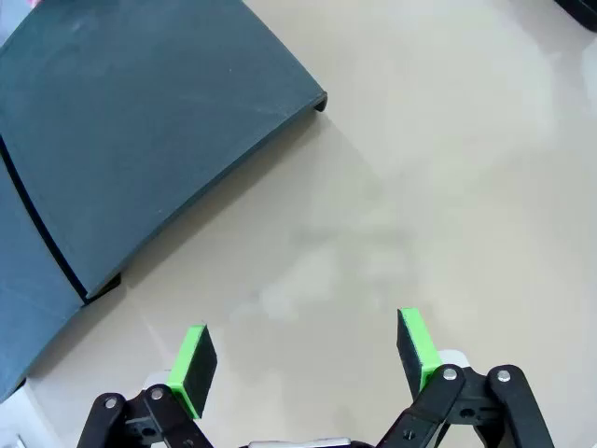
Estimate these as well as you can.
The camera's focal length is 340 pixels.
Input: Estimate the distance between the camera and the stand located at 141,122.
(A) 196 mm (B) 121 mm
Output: (A) 196 mm
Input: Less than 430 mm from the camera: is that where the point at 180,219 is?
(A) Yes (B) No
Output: (A) Yes
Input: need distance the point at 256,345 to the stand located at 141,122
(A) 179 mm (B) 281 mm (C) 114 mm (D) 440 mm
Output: (A) 179 mm
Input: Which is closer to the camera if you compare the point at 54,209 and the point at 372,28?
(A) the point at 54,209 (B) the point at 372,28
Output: (A) the point at 54,209
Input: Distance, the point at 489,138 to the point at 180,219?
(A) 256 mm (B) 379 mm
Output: (A) 256 mm
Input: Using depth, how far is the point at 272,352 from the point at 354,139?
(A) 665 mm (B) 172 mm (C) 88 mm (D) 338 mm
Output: (B) 172 mm
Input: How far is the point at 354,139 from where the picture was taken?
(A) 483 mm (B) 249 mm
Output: (B) 249 mm
